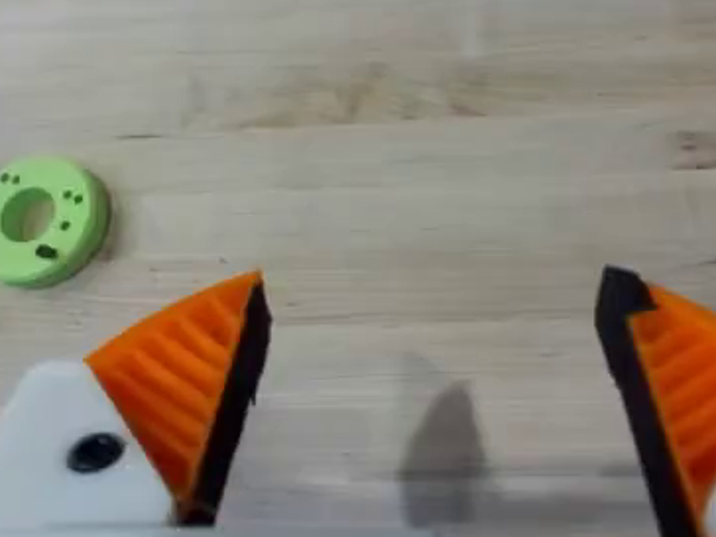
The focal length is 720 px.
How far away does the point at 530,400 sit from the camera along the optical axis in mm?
401

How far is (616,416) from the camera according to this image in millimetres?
388

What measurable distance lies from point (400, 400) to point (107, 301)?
0.200 meters

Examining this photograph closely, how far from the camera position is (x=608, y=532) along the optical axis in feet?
1.219

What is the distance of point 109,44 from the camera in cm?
53.8

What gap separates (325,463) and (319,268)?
117 millimetres

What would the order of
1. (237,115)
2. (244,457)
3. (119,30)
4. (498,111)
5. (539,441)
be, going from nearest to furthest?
(539,441)
(244,457)
(498,111)
(237,115)
(119,30)

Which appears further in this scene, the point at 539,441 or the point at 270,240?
the point at 270,240

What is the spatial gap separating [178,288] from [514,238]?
0.699ft

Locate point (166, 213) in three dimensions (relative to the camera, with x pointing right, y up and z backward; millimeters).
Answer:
(-125, 36, -485)

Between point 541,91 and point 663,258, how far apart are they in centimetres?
13.4

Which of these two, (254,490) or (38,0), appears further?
(38,0)

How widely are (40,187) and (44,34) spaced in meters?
0.139

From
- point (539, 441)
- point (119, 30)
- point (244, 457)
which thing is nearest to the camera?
point (539, 441)

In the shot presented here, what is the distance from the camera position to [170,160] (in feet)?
1.631

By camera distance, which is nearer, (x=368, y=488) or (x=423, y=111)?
(x=368, y=488)

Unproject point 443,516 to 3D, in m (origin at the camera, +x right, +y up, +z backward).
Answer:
(0.047, -0.135, -0.391)

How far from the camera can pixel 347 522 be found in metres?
0.402

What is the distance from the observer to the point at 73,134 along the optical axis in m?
0.519

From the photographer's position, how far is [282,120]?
0.489m

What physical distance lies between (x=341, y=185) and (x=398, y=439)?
6.46 inches

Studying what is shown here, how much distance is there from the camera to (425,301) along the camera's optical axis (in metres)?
0.431

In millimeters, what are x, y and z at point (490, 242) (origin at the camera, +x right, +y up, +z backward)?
(81, 16, -433)
